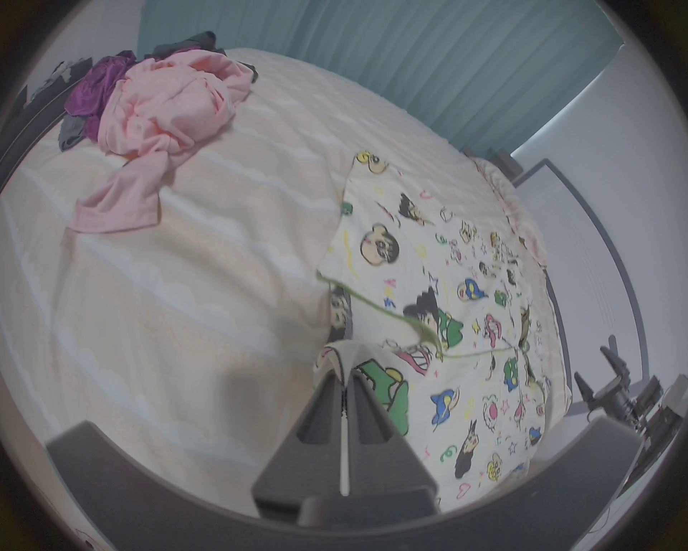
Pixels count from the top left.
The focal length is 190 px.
- checking depth order, the spot at [247, 326] or the spot at [219, 172] nearer the camera? Answer in a sentence.
- The closer one is the spot at [247, 326].
- Would you say the spot at [232, 322] lies more than 0.05 metres from where the camera is? Write 1 for yes and 0 for no.
- 1
- Distance from camera to the spot at [246, 304]: does it exceed 0.061 metres? Write 1 for yes and 0 for no.
- 1
- Is the spot at [225, 160] more distant from the camera than 0.3 metres? Write 1 for yes and 0 for no.
- 0
